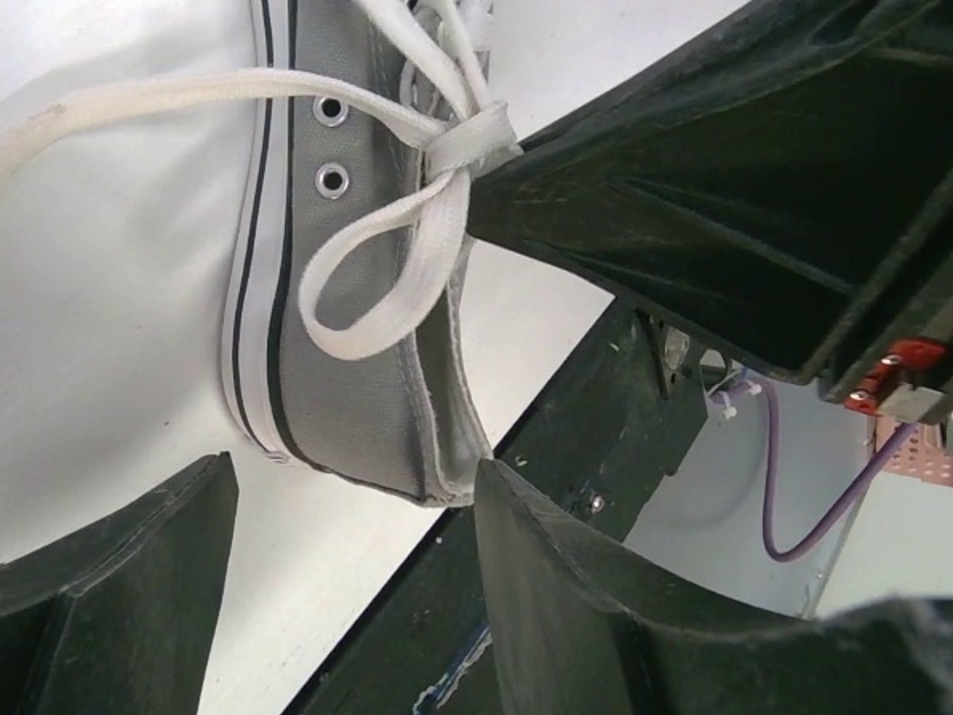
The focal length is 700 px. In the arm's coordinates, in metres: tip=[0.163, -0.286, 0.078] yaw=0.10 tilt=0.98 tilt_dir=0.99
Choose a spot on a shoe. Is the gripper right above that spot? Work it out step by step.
Shoe: at (347, 171)
Going straight down, the gripper lands at: (194, 413)
Error right in the picture ≈ 0.021 m
Error up in the picture ≈ 0.066 m
Picture right, in the arm's axes = (cos(yaw), sin(yaw)) = (cos(0.10), sin(0.10)) = (0.995, 0.100)
Picture up, in the arm's axes = (-sin(yaw), cos(yaw)) = (-0.100, 0.995)
Move = error right × picture right + error up × picture up = 0.021 × (0.995, 0.100) + 0.066 × (-0.100, 0.995) = (0.014, 0.068) m
New position = tip + move = (0.163, -0.286) + (0.014, 0.068) = (0.177, -0.218) m
Distance to move = √(0.014² + 0.068²) = 0.069 m
Lined up (within 0.02 m)? 0.069 ≥ 0.02, so no
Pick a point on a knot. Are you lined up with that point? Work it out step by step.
Knot: at (475, 144)
Going straight down, the gripper lands at: (194, 413)
Error right in the picture ≈ 0.029 m
Error up in the picture ≈ 0.069 m
Picture right, in the arm's axes = (cos(yaw), sin(yaw)) = (cos(0.10), sin(0.10)) = (0.995, 0.100)
Picture up, in the arm's axes = (-sin(yaw), cos(yaw)) = (-0.100, 0.995)
Move = error right × picture right + error up × picture up = 0.029 × (0.995, 0.100) + 0.069 × (-0.100, 0.995) = (0.022, 0.072) m
New position = tip + move = (0.163, -0.286) + (0.022, 0.072) = (0.185, -0.214) m
Distance to move = √(0.022² + 0.072²) = 0.075 m
Lined up (within 0.02 m)? 0.075 ≥ 0.02, so no
